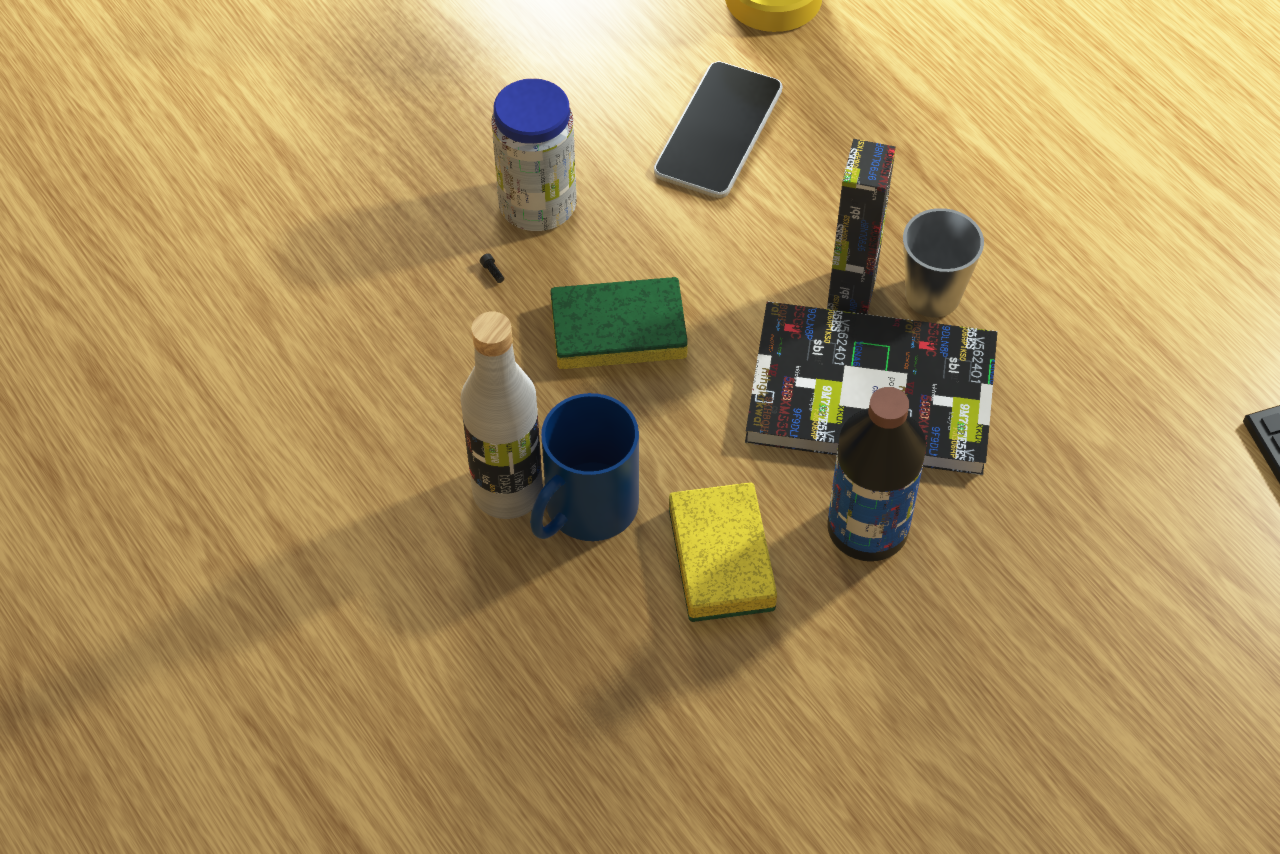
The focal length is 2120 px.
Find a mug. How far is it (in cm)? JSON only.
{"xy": [588, 447], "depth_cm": 178.8}
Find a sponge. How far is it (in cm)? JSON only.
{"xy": [618, 323], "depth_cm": 186.4}
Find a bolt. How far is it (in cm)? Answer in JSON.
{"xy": [490, 265], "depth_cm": 191.7}
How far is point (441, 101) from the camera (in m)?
2.040
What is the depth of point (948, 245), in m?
1.889
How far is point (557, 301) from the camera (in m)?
1.877
